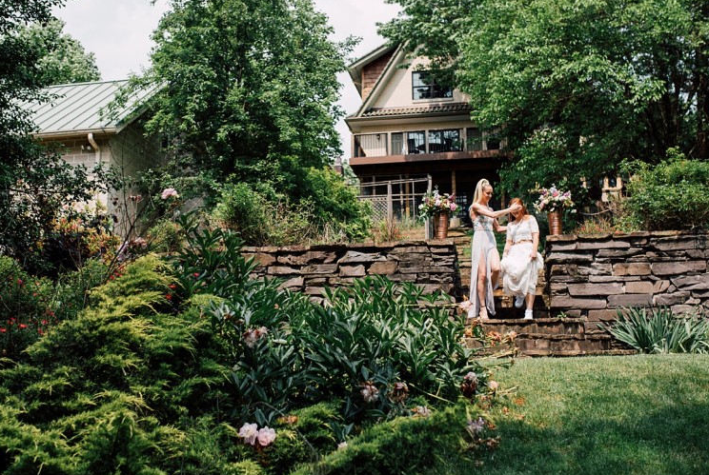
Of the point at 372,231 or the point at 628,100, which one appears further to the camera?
the point at 628,100

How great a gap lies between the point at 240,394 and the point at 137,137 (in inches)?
591

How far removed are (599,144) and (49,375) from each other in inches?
537

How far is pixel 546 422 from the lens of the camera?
15.1 feet

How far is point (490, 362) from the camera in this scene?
5.91 metres

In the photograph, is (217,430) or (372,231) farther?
(372,231)

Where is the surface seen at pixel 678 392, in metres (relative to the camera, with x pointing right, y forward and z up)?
(2.41, 5.06, -1.16)

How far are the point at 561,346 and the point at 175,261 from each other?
4.75 metres

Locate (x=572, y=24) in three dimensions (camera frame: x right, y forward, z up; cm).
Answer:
(430, 1327, 423)

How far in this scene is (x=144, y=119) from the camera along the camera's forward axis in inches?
666

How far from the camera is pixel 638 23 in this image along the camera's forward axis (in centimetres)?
1280

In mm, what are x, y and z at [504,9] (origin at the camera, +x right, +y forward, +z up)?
(3204, 14282, 4905)

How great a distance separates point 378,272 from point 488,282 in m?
1.43

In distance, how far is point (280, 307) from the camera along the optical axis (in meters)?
4.47

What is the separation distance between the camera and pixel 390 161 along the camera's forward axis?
25.6 m

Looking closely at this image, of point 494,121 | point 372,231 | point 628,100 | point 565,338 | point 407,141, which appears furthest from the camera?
point 407,141

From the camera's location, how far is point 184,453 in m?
3.10

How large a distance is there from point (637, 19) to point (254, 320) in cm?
1154

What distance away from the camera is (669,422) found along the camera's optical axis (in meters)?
4.44

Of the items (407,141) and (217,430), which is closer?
(217,430)

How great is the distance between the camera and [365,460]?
274 centimetres

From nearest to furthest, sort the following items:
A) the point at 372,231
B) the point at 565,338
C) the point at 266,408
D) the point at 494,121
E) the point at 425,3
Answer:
1. the point at 266,408
2. the point at 565,338
3. the point at 372,231
4. the point at 494,121
5. the point at 425,3

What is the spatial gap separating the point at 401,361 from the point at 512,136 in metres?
14.7
